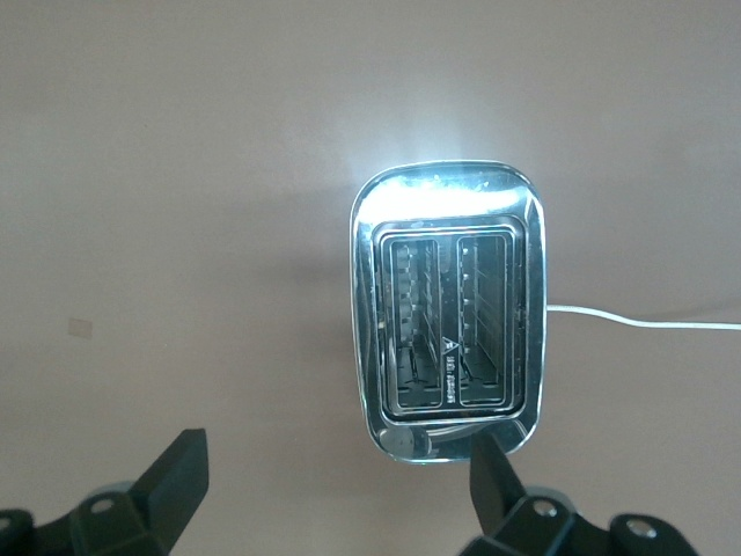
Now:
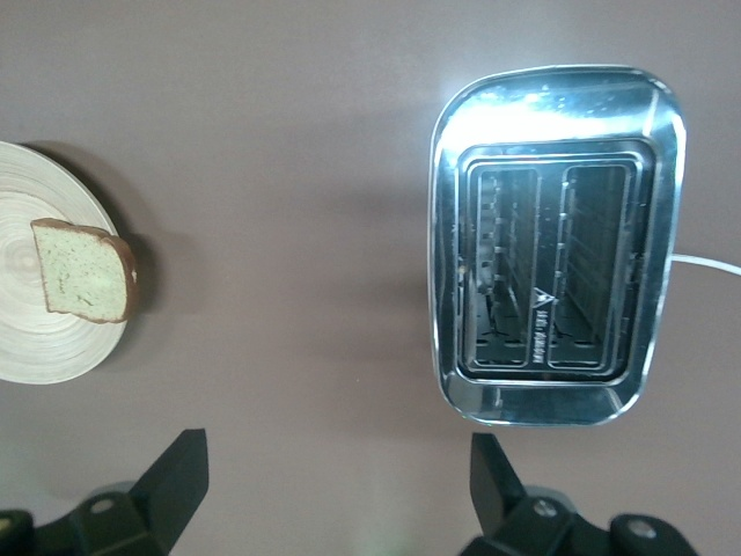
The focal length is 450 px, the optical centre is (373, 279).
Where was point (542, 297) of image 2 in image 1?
[449, 344]
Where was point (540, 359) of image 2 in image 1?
[452, 399]
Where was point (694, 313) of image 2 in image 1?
[585, 355]
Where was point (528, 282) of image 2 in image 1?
[438, 333]
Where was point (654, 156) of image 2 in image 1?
[523, 228]
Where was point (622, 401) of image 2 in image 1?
[526, 429]
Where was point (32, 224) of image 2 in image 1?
out of view
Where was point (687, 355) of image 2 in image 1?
[585, 392]
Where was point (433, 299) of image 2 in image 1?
[358, 351]
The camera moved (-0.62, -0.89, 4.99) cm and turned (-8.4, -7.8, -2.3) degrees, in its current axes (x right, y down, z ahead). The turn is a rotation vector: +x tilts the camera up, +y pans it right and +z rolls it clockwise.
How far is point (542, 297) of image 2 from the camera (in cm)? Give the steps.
Same point in image 1: (449, 344)
Lens distortion: small
Without the rotation = (449, 344) rotated by (8.4, 7.8, 2.3) degrees = (511, 283)
Shift in x = 511 - 542 = -31 px
Pixels from centre = 511 - 373 = 138 px
Depth = (focal length · move right - pixels from centre · move ahead) / shift = (450 · (-0.62) - 138 · 4.99) / (-31) = (-279 - 688.62) / (-31) = -967.62 / (-31) = 31.2 cm
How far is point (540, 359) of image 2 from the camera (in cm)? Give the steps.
Same point in image 1: (452, 399)
Lens distortion: small
Without the rotation = (452, 399) rotated by (8.4, 7.8, 2.3) degrees = (510, 337)
Shift in x = 510 - 540 = -30 px
Pixels from centre = 510 - 373 = 137 px
Depth = (focal length · move right - pixels from centre · move ahead) / shift = (450 · (-0.62) - 137 · 4.99) / (-30) = (-279 - 683.63) / (-30) = -962.63 / (-30) = 32.1 cm
